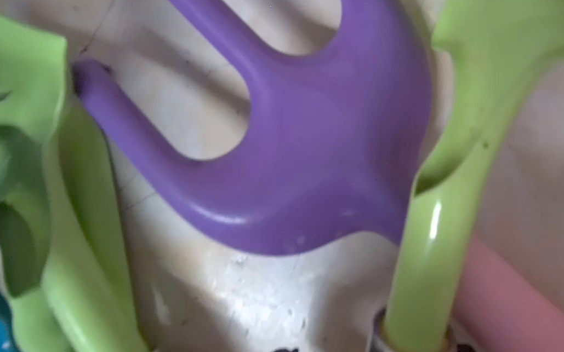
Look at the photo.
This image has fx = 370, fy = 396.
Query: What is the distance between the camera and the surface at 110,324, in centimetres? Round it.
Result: 11 centimetres
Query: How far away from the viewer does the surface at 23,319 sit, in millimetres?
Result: 115 millimetres
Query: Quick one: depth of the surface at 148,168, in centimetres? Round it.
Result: 10 centimetres
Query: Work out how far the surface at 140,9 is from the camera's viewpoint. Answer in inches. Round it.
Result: 5 inches
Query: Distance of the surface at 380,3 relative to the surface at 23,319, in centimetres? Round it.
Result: 12 centimetres
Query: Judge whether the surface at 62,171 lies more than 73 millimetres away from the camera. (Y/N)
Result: Y
